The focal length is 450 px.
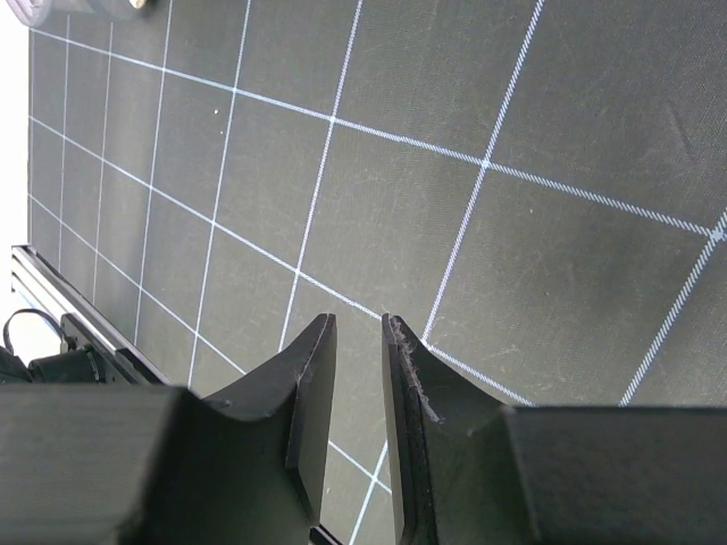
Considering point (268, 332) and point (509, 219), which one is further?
point (268, 332)

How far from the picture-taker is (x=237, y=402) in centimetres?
7.3

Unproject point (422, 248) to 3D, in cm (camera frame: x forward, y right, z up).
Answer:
(25.9, 3.3, 1.4)

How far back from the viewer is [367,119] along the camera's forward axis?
0.892 feet

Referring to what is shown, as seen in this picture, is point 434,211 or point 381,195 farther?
point 381,195

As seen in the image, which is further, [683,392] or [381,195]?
[381,195]

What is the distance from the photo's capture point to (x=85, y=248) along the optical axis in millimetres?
539

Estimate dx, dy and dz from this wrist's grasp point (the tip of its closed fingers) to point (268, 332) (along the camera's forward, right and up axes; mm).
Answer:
(201, -73, -29)

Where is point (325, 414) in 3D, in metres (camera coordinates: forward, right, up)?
(0.115, -0.010, -0.037)

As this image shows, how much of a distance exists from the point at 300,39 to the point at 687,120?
0.756 feet

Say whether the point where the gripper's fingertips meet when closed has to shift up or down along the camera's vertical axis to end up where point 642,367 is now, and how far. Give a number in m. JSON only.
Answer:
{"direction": "down", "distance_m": 0.025}

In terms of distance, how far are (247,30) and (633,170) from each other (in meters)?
0.28

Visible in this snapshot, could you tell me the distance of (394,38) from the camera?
0.25 metres

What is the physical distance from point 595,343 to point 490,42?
15.7 centimetres

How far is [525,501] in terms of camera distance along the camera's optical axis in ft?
0.10

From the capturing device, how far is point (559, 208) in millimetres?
212

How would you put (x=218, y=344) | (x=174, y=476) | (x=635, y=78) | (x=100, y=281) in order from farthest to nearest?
(x=100, y=281), (x=218, y=344), (x=635, y=78), (x=174, y=476)

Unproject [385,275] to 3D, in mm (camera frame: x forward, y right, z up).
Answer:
(277, 13, -2)

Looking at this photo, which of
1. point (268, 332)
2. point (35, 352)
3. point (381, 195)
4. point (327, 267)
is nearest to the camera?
point (381, 195)

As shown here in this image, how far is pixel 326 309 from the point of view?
0.31 m

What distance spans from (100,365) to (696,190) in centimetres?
57.8

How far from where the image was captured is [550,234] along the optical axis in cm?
21.6

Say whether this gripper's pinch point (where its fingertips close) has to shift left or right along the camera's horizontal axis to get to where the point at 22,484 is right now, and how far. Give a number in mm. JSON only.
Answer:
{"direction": "left", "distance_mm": 21}

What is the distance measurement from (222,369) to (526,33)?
34.0 centimetres

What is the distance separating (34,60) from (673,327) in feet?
2.40

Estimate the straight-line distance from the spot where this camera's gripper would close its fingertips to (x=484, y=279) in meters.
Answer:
0.11

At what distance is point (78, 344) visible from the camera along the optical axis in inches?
21.81
